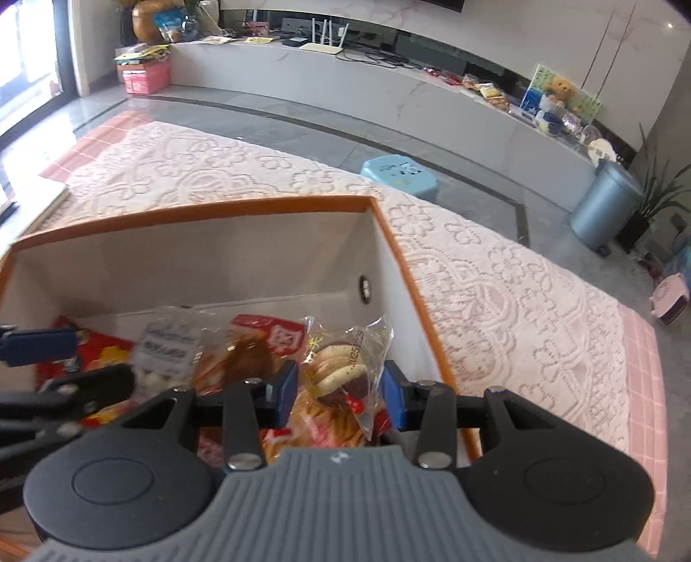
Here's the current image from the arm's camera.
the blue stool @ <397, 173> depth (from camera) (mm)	923
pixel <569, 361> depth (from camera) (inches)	11.9
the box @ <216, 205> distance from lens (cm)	19.2
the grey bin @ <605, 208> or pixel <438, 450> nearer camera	pixel <438, 450>
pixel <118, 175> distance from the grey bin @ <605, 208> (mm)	1648
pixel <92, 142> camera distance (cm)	42.1
